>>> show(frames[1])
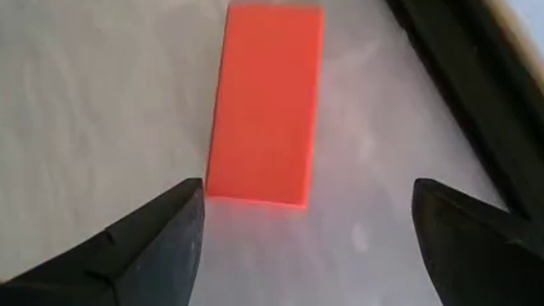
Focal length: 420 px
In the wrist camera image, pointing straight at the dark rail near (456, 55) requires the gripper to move up.
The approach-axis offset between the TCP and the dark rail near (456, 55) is 1 inch.
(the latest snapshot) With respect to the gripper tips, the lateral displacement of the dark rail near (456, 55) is 2 inches to the right.
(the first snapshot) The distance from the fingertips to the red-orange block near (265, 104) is 1 inch.
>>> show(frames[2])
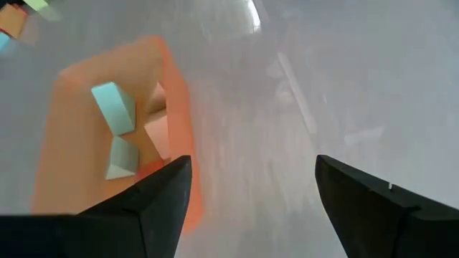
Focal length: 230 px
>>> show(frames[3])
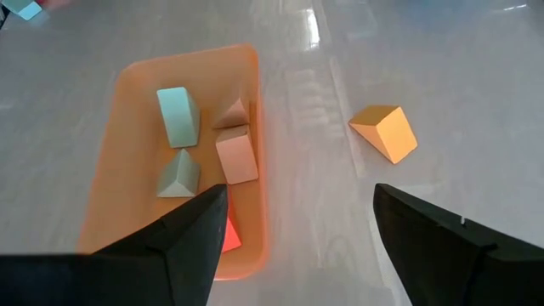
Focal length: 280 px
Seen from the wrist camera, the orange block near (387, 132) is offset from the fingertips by 3 inches to the right.
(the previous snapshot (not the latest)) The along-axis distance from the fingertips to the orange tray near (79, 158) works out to 5 inches.
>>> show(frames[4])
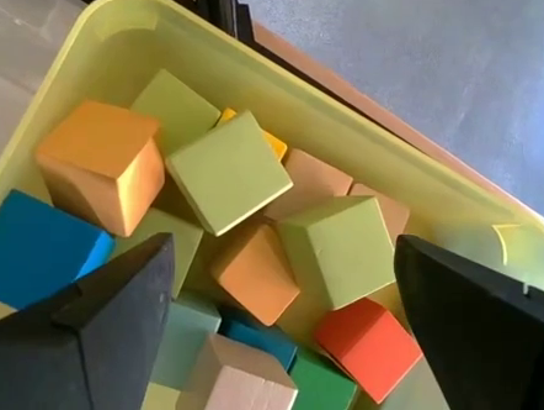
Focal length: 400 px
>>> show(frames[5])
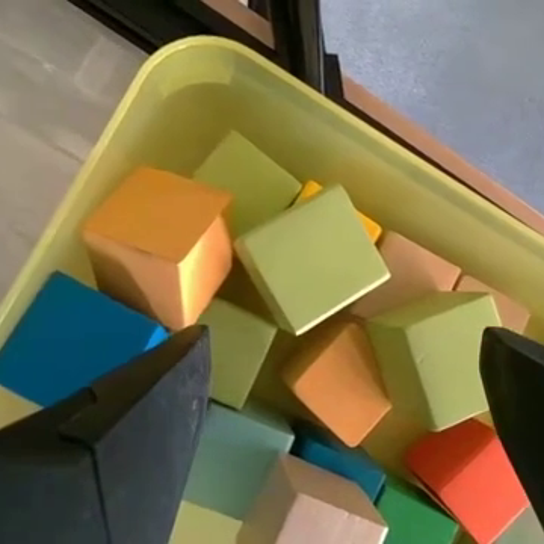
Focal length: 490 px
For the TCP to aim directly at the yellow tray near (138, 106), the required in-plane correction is 2 inches to the left and 2 inches up.
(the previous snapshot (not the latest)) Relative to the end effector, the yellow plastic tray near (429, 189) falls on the right.
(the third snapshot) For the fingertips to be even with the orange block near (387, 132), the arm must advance 5 inches.
